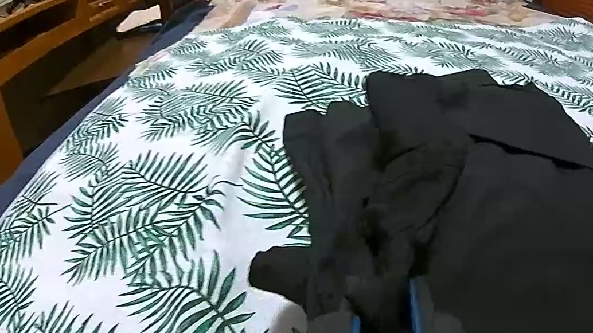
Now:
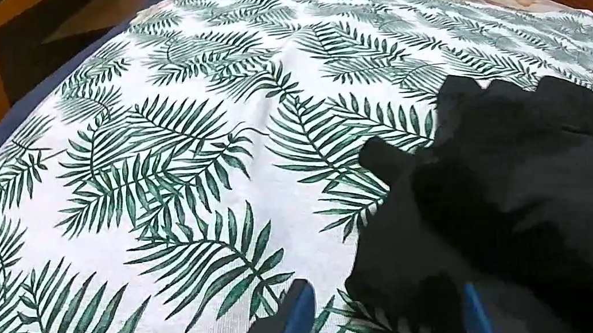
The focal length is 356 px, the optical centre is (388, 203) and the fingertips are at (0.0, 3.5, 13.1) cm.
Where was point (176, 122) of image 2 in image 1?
[164, 177]
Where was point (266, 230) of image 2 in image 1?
[230, 276]
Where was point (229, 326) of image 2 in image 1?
out of view
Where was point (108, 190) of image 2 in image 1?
[105, 242]
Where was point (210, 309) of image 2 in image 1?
out of view
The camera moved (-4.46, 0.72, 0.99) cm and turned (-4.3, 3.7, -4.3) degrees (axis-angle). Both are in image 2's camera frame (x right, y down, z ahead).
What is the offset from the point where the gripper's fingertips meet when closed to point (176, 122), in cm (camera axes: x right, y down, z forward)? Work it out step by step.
Match in image 1: (164, 177)
Lens distortion: too large to triangulate
Depth ≈ 25.1 cm
Right of the camera ≈ -17.6 cm
Down from the camera ≈ -6.7 cm
Offset = (right, down, depth) − fingertips = (-17.6, -6.7, 25.1) − (0.0, 3.5, 13.1) = (-17.6, -10.2, 12.0) cm
Between the fingers? no
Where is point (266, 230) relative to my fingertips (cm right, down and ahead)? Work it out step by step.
Match in image 1: (230, 276)
Lens distortion: too large to triangulate
Depth ≈ 18.6 cm
Right of the camera ≈ -6.7 cm
Down from the camera ≈ 1.5 cm
Offset = (right, down, depth) − fingertips = (-6.7, 1.5, 18.6) − (0.0, 3.5, 13.1) = (-6.7, -2.0, 5.5) cm
Between the fingers? no
